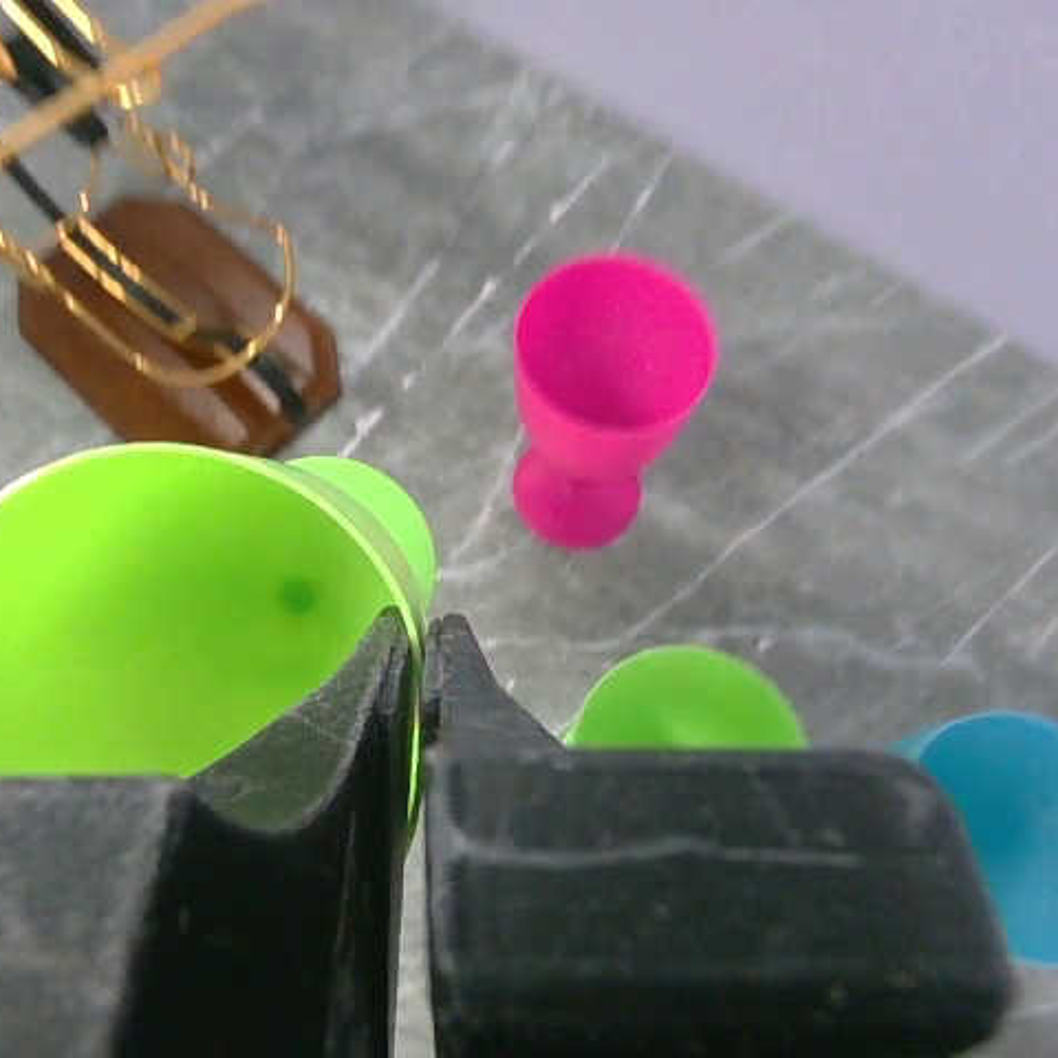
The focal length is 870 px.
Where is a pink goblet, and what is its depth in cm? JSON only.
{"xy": [616, 340], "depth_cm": 40.2}
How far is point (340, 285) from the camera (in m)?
0.56
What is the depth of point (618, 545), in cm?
49.7
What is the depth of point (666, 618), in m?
0.48
